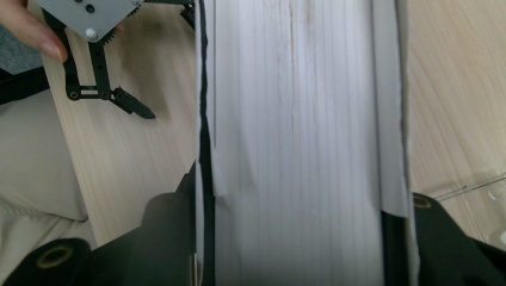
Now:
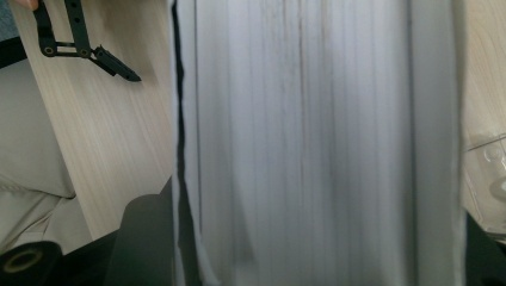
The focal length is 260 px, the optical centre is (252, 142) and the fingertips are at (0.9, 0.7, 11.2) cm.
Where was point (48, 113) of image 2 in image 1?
[68, 147]
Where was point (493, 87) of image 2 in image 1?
[494, 126]
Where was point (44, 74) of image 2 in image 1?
[67, 110]
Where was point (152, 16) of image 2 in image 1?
[167, 56]
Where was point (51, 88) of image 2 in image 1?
[72, 123]
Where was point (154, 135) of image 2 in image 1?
[166, 166]
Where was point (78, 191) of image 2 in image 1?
[89, 209]
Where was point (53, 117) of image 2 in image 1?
[72, 150]
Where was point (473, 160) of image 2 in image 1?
[477, 198]
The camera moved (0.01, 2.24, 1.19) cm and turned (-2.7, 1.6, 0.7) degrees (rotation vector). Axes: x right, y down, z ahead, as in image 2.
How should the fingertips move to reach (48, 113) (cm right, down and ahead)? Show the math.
Match in image 1: (68, 147)
Lens distortion: small
Corrected for the turn = (68, 147) rotated by (2.7, -1.6, -0.7) degrees = (57, 137)
Disparity in y = 137 - 113 = 24 px
Pixels from centre = 137 - 142 = -5 px
Depth = (focal length × move down - pixels from centre × move ahead) / disparity = (260 × 2.24 - (-5) × 1.19) / 24 = (582.4 - (-5.95)) / 24 = 588.35 / 24 = 24.5 cm
Right of the camera ≈ -19.5 cm
Down from the camera ≈ -2.7 cm
From the fingertips = (right, down, depth) - fingertips = (-19.5, -2.7, 24.5) - (0.9, 0.7, 11.2) = (-20.4, -3.4, 13.3) cm
Would the fingertips close on that exact spot? no
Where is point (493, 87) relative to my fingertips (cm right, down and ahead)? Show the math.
Match in image 1: (494, 126)
Lens distortion: small
Corrected for the turn = (494, 126) rotated by (2.7, -1.6, -0.7) degrees = (481, 111)
Disparity in y = 111 - 87 = 24 px
Pixels from centre = 111 - 142 = -31 px
Depth = (focal length × move down - pixels from centre × move ahead) / disparity = (260 × 2.24 - (-31) × 1.19) / 24 = (582.4 - (-36.89)) / 24 = 619.29 / 24 = 25.8 cm
Right of the camera ≈ 24.1 cm
Down from the camera ≈ -5.5 cm
From the fingertips = (right, down, depth) - fingertips = (24.1, -5.5, 25.8) - (0.9, 0.7, 11.2) = (23.2, -6.2, 14.6) cm
Would the fingertips close on that exact spot? no
